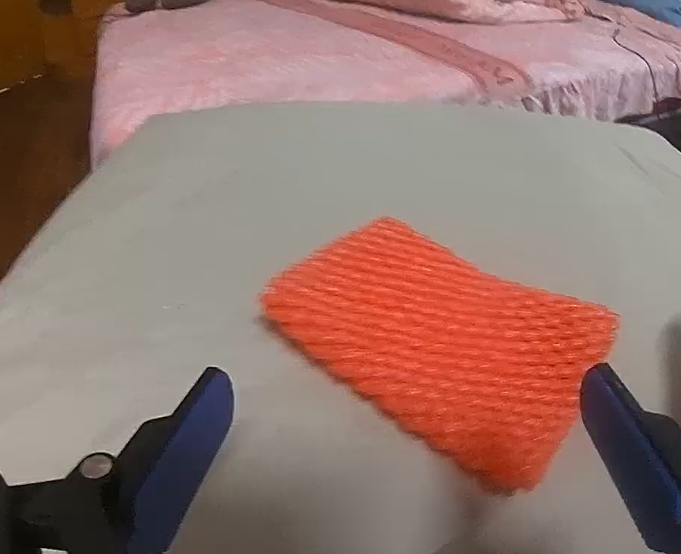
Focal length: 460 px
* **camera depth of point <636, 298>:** 222 mm
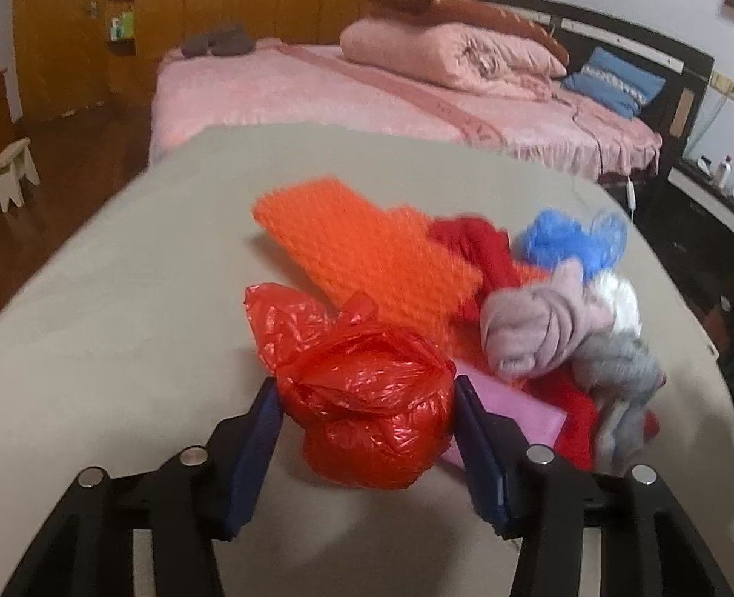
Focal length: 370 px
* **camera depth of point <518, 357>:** 151 mm
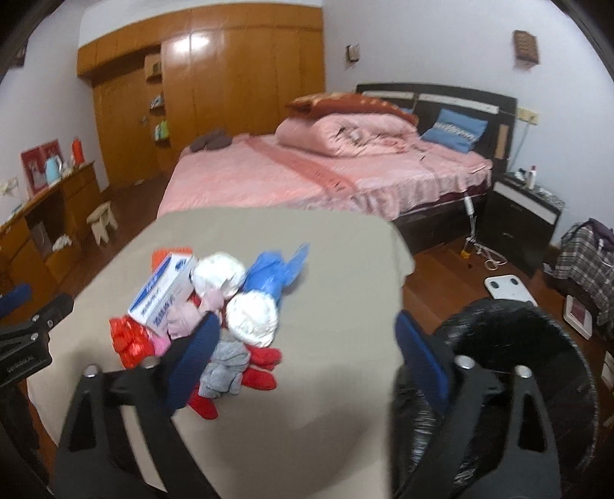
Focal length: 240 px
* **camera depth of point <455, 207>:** 1124 mm
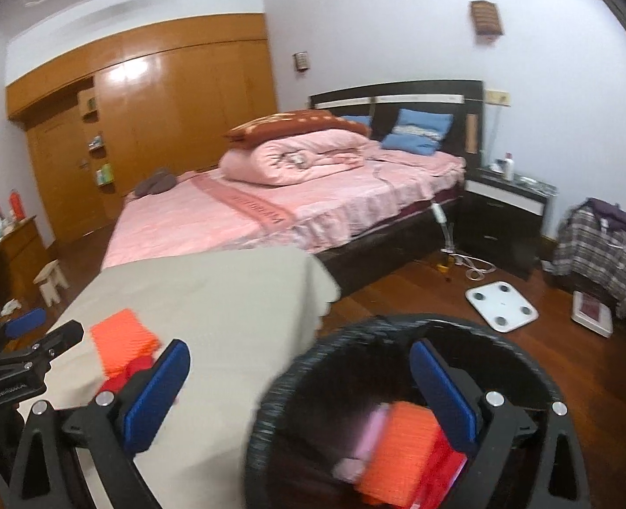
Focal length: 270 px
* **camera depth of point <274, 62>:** 2892 mm
